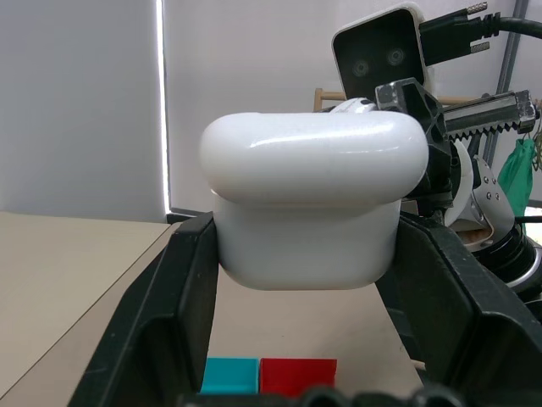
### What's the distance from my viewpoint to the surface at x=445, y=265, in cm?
Close to 6.8 centimeters.

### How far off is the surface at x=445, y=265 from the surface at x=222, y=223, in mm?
It comes to 53 millimeters.

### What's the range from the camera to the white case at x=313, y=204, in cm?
It's about 7.8 centimeters away.

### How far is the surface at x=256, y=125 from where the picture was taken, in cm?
The surface at x=256, y=125 sits about 7.4 centimeters away.

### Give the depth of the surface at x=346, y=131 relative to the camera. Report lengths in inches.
2.8 inches, roughly.

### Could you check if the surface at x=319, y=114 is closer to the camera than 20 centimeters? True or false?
True.

